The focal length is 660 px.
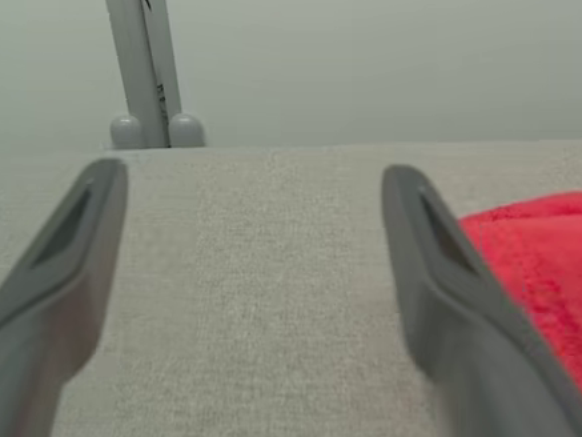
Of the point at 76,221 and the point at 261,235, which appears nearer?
the point at 76,221

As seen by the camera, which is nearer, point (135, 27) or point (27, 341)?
point (27, 341)

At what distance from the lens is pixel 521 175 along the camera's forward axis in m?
0.400

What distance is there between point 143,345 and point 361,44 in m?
0.474

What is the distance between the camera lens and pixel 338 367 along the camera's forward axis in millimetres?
273

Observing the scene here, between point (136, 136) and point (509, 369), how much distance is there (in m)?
0.724

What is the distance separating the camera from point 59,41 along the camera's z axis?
0.695 metres

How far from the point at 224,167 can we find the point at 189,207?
5.7 centimetres

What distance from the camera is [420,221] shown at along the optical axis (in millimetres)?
95

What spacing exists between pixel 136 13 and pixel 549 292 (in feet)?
1.942

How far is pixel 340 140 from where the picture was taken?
29.36 inches

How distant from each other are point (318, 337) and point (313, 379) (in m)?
0.022

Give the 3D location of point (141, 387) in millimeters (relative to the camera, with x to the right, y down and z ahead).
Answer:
(-61, 68, 269)

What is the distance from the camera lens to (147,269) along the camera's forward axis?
32.7cm

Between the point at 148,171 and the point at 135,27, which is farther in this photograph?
the point at 135,27

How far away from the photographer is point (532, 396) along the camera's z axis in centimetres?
7.2

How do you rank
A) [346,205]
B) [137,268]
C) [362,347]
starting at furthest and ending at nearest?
[346,205]
[137,268]
[362,347]

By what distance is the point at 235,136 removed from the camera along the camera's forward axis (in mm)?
753

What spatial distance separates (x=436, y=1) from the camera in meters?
0.638

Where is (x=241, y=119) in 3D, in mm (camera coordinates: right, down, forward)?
(-57, -115, 739)

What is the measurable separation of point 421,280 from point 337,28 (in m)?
0.612

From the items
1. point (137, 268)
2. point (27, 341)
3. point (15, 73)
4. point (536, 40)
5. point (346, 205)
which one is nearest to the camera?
point (27, 341)

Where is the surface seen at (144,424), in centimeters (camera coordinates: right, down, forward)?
(-5.6, 7.8, 25.5)
